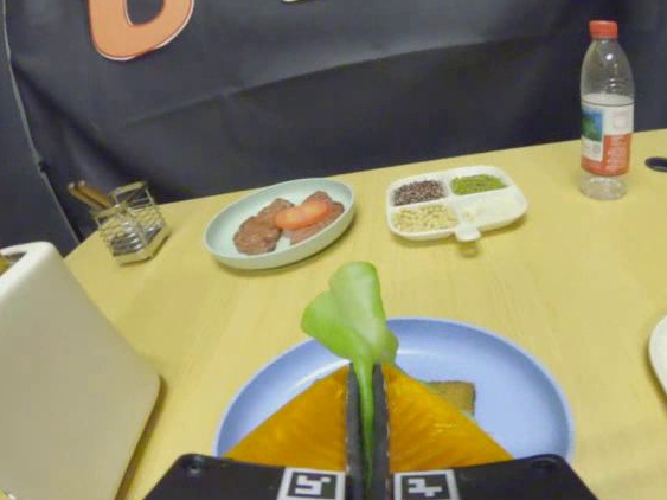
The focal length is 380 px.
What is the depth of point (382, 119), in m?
0.714
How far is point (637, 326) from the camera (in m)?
0.219
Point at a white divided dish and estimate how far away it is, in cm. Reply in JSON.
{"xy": [496, 216], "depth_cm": 39.7}
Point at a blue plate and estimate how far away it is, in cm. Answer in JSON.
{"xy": [514, 390], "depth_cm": 19.1}
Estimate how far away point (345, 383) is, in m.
0.121
